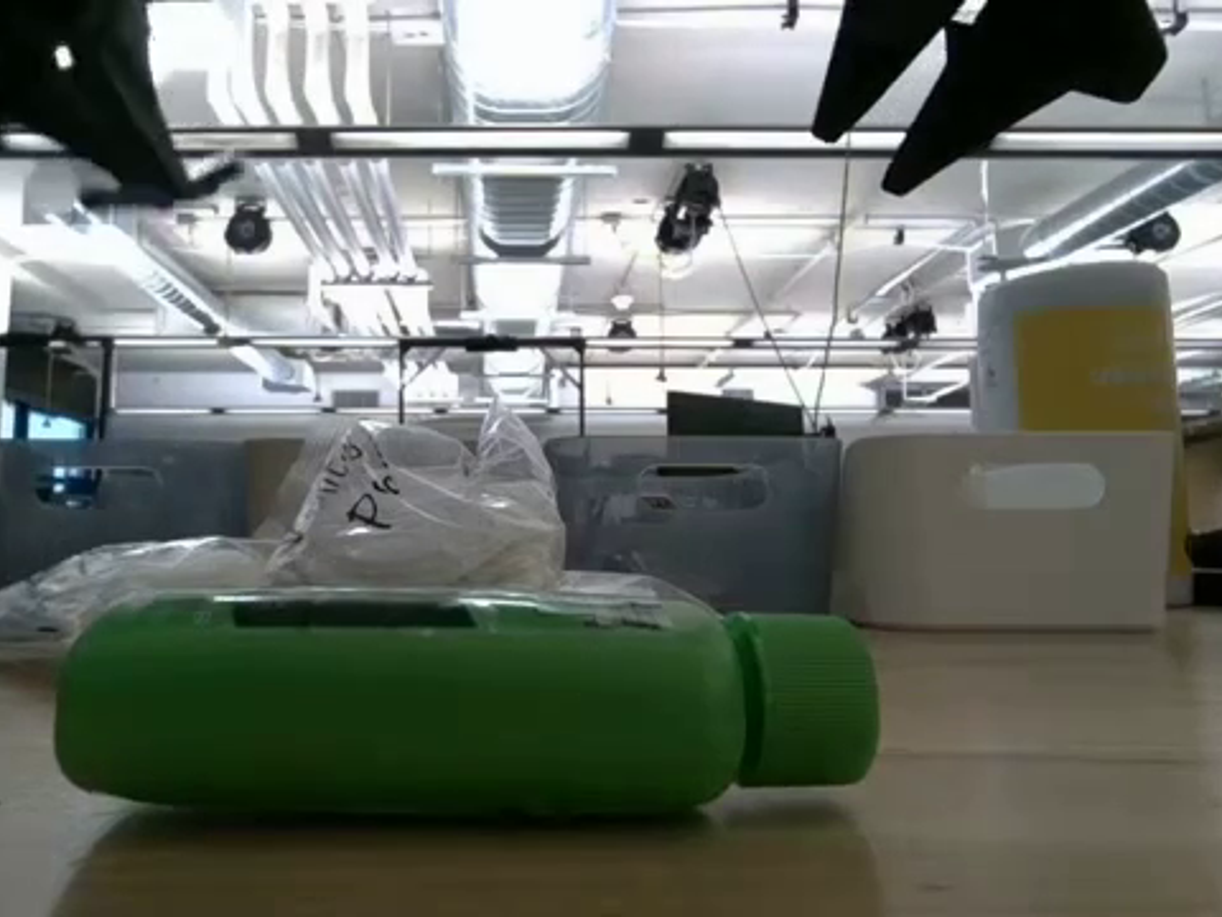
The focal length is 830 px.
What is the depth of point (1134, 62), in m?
0.318
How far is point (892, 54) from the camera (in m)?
0.281
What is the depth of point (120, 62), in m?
0.385
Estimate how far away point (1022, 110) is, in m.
0.318
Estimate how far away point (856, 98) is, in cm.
29.3
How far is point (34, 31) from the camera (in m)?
0.363
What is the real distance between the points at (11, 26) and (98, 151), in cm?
7.0
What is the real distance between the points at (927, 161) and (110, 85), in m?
0.346
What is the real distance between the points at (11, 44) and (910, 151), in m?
0.386
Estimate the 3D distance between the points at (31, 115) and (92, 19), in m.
0.051
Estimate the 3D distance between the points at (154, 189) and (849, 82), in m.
0.311
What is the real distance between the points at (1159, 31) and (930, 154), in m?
0.096
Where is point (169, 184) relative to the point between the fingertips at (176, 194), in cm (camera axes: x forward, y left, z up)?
-0.9, 0.0, 0.2
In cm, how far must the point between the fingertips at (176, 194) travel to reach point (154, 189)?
1.1
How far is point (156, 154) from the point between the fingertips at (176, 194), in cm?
2.4
